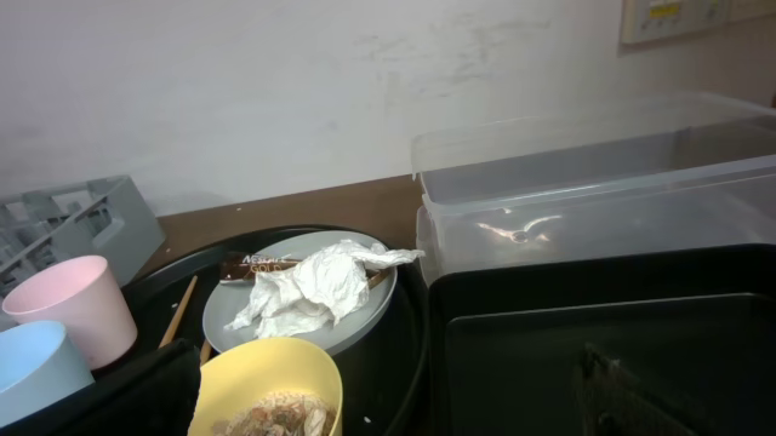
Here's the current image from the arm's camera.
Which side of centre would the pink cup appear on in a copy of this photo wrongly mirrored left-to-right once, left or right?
right
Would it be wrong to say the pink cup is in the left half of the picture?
no
